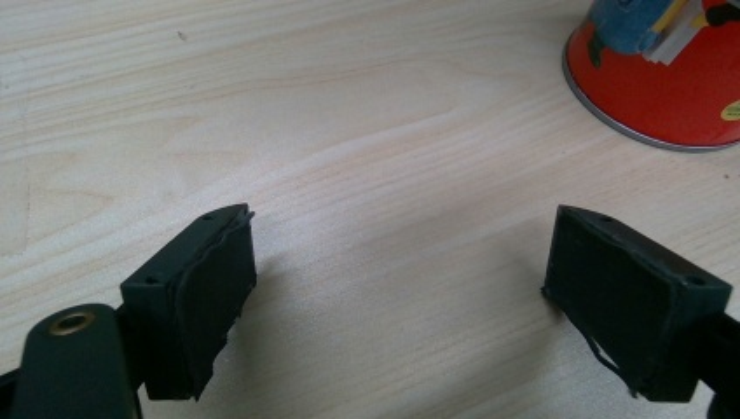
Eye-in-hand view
| the point at <559, 294>-the point at <524, 198> closer to camera | The point at <559, 294>. |
| camera range to the table at <349, 112> | 5.1 inches. |
| depth excess of the point at <131, 175> over the point at <569, 269> | 1.4 inches. |
| the point at <96, 61> distance to camera | 5.6 inches. |
| viewer distance to the point at <210, 402> | 3.5 inches. |
